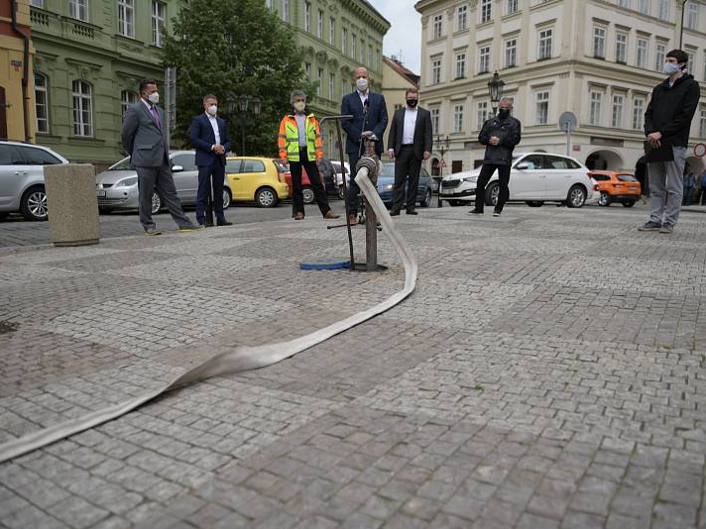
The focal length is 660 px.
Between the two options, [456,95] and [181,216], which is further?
[456,95]

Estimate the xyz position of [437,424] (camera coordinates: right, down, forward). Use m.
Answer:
(0.32, 0.60, 2.48)

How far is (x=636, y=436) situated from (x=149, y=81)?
27.0 ft

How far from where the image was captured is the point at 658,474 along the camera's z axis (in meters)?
2.07

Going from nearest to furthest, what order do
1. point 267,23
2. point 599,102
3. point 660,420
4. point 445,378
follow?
point 660,420
point 445,378
point 267,23
point 599,102

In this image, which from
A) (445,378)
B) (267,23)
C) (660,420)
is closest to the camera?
(660,420)

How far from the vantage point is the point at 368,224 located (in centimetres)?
537

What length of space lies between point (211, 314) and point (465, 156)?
1902 inches

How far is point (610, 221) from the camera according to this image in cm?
1103

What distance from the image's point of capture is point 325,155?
46.3 m

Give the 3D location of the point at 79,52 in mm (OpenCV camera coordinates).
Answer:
(-10845, -8444, 26363)

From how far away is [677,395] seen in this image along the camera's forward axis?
272 cm

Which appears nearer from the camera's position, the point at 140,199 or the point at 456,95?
the point at 140,199

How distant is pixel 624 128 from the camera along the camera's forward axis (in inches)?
1783

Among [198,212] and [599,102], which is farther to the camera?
[599,102]

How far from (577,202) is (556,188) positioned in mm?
997

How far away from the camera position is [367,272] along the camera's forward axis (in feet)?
18.3

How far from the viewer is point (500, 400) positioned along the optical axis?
270 centimetres

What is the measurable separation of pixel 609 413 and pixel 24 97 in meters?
23.4

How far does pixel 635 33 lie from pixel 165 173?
1765 inches

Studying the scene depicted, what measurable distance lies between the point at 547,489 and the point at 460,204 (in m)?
17.6

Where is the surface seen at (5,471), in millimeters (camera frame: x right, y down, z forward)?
(-1147, 683, 2194)

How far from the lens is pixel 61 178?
25.4 feet
